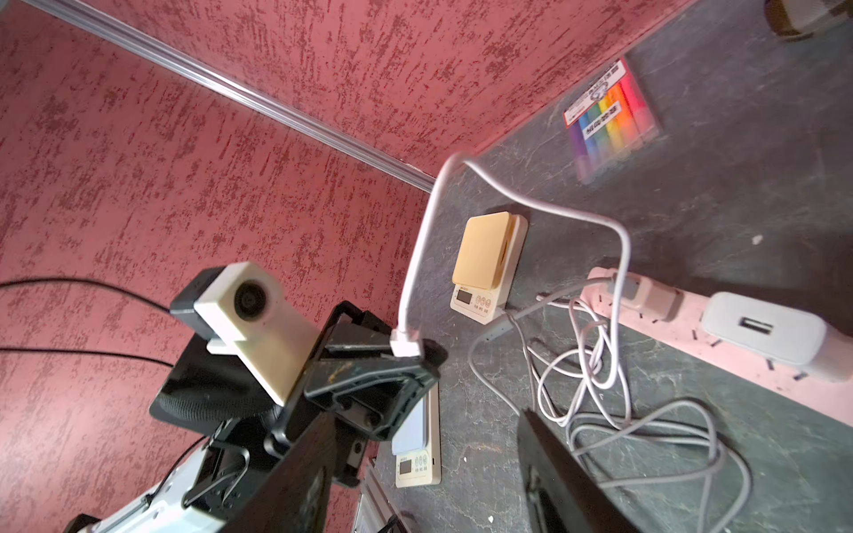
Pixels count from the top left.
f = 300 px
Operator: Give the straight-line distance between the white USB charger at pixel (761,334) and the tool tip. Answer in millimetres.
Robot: Close to 198 mm.
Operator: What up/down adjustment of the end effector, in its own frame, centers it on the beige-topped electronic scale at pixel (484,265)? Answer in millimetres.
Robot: It's 140 mm down in the gripper's frame.
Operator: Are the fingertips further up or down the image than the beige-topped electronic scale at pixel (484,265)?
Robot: In the image, the fingertips appear further down.
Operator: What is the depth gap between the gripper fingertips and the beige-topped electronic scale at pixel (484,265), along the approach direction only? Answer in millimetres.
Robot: It's 380 mm.
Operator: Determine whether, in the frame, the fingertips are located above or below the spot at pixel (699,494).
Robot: The fingertips appear above the spot at pixel (699,494) in the frame.
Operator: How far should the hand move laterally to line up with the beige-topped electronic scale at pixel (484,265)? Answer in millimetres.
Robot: Close to 102 mm to the right.
